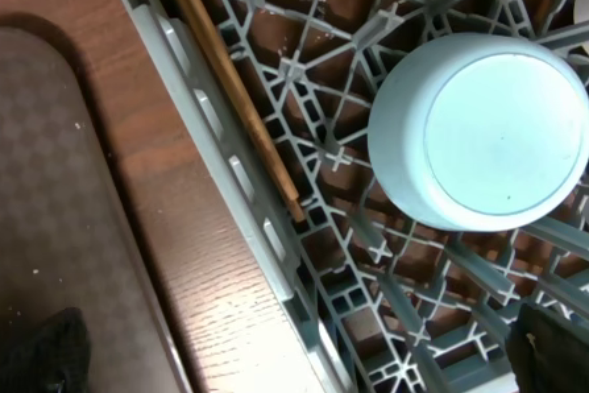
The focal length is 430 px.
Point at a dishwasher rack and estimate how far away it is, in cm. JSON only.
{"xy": [272, 248], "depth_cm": 22.1}
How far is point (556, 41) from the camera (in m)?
0.260
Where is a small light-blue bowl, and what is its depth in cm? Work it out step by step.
Location: (481, 129)
Edge pixels: (480, 34), (480, 231)
Span in pixels = 231 - 34 = 197 px
Real span: about 10.0 cm
Distance from the camera = focal length * real span / span in pixels = 430 * 10.0 / 197 = 21.8 cm
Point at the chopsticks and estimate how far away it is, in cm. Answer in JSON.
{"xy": [224, 77], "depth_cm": 27.2}
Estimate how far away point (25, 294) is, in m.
0.318
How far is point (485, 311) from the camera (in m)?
0.311
